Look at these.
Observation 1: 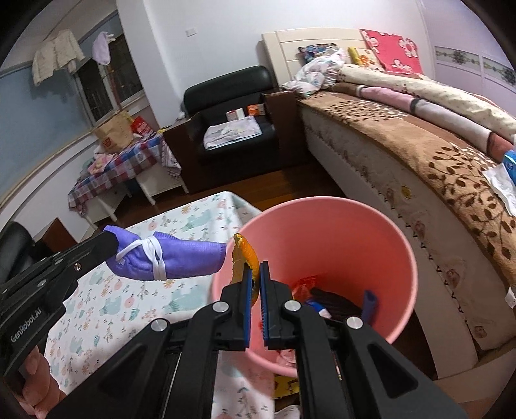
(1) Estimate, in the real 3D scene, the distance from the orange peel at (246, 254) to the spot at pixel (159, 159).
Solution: approx. 142.1 centimetres
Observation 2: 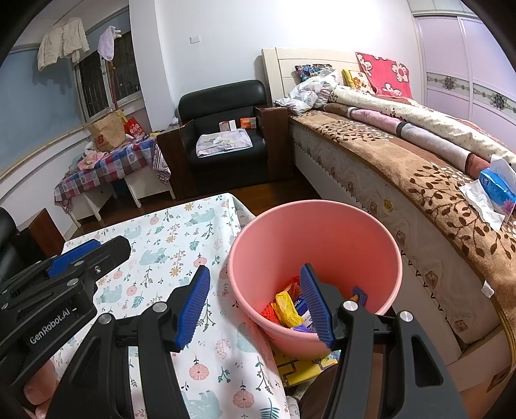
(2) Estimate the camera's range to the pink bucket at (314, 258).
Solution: approx. 36.5 centimetres
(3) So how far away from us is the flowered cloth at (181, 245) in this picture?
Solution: approx. 33.3 centimetres
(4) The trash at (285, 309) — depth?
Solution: approx. 32.9 centimetres
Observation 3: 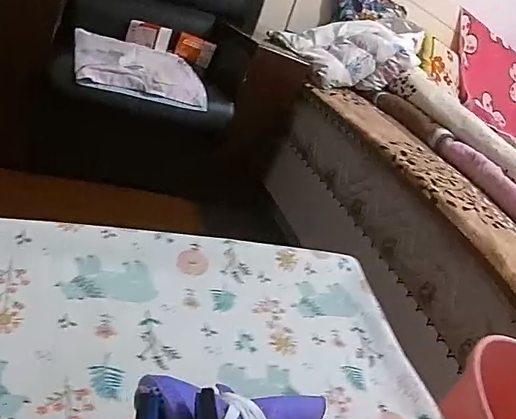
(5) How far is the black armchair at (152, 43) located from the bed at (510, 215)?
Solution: approx. 116.8 centimetres
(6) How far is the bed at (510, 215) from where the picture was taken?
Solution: approx. 97.8 centimetres
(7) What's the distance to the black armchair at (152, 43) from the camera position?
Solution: approx. 142.7 centimetres
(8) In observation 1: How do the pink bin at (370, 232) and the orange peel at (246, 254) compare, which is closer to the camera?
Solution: the orange peel
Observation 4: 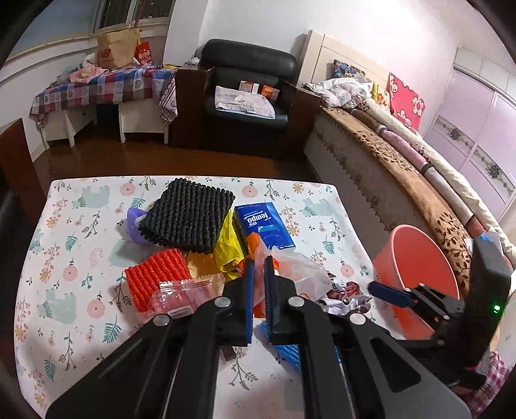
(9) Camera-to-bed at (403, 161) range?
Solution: approx. 73.1 centimetres
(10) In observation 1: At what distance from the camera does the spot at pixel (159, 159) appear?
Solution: approx. 126.6 centimetres
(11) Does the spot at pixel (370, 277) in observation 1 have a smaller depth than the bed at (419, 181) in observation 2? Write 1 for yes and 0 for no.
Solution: 1
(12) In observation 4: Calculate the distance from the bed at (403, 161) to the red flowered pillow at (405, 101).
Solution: approx. 172.3 centimetres
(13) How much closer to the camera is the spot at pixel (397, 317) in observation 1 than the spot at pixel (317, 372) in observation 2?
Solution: 14.8 centimetres
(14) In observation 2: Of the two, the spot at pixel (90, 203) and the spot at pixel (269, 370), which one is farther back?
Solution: the spot at pixel (90, 203)
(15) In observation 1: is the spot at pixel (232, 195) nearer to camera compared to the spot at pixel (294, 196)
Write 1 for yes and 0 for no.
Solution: 1
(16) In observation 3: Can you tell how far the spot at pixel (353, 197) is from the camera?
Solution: approx. 112.8 centimetres
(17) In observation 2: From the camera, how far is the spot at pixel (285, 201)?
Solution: approx. 124.1 centimetres
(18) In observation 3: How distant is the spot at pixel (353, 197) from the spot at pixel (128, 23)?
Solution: approx. 95.1 centimetres
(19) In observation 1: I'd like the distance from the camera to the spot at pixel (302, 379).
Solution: approx. 4.6 centimetres
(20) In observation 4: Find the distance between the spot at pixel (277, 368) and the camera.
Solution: approx. 14.4 centimetres
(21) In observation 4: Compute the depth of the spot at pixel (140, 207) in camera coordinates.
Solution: approx. 23.3 centimetres
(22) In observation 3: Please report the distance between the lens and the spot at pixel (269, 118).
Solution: approx. 137.4 centimetres
